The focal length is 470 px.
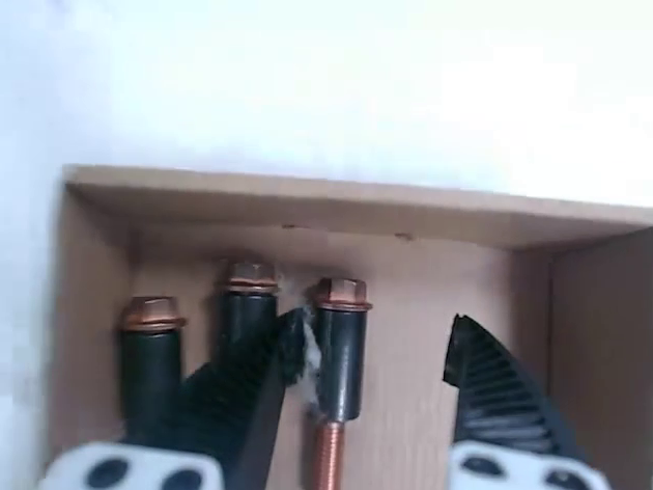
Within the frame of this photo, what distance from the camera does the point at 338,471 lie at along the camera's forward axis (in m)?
0.152

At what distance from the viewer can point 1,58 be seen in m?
0.167

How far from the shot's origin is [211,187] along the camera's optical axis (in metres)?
0.118

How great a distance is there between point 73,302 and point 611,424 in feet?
0.507

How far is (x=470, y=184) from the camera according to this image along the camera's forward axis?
0.576ft

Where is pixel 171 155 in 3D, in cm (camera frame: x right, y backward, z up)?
(-5.5, -16.9, 3.2)

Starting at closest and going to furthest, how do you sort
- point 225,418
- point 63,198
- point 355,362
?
point 225,418
point 63,198
point 355,362

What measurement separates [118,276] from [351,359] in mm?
79

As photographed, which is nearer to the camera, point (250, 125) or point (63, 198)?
point (63, 198)

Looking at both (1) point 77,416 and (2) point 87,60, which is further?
(2) point 87,60

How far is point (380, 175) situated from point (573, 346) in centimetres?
8.8

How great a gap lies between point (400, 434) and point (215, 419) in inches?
3.82

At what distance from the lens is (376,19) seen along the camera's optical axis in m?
0.177

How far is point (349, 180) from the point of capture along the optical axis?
0.567ft

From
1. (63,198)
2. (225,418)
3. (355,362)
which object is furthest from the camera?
(355,362)

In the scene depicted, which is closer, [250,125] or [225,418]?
[225,418]

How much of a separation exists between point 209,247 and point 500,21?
0.140 metres

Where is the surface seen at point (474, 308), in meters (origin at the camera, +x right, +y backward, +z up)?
(0.054, -0.171, -0.024)

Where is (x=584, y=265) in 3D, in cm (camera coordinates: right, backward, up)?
(8.6, -15.5, -0.7)

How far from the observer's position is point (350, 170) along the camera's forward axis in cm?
17.3

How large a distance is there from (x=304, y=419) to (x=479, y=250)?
8.8 centimetres

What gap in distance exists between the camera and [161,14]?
172mm

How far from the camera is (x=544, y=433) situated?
85 millimetres
